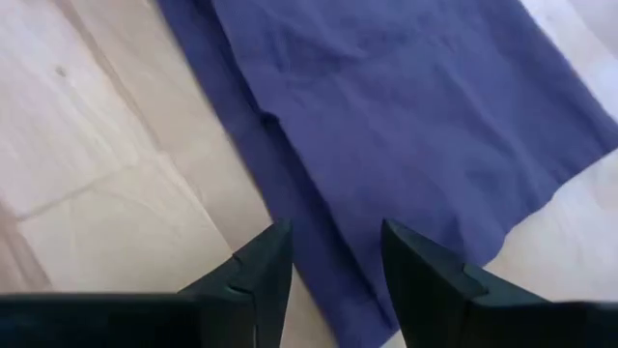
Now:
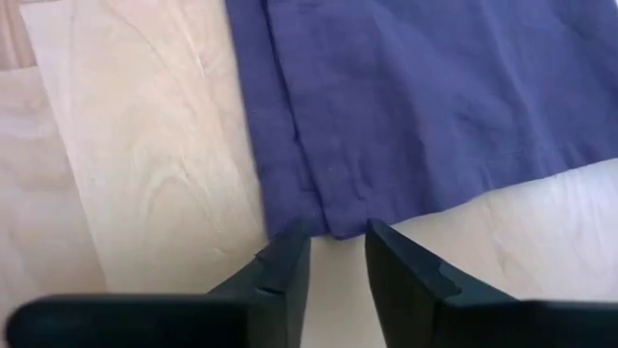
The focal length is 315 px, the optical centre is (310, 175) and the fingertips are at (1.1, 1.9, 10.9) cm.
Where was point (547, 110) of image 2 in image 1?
[528, 144]
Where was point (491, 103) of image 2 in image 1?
[488, 154]
